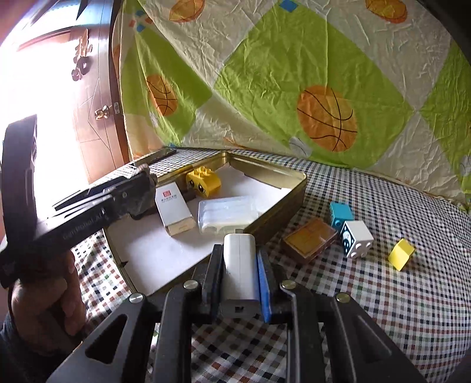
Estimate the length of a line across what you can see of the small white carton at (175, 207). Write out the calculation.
Real span ~ 4.1 cm
Endpoints: (159, 215), (186, 203)
Apparent span = sqrt((186 - 159)**2 + (215 - 203)**2) = 30 px
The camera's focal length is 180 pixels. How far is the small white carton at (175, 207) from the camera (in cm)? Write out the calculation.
Distance = focal length * real span / apparent span = 180 * 4.1 / 30 = 24.6 cm
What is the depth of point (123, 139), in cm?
66.6
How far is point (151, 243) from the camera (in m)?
0.222
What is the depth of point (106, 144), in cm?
71.6
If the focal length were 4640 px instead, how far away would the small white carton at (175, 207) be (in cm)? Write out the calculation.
Distance = focal length * real span / apparent span = 4640 * 4.1 / 30 = 634.1 cm
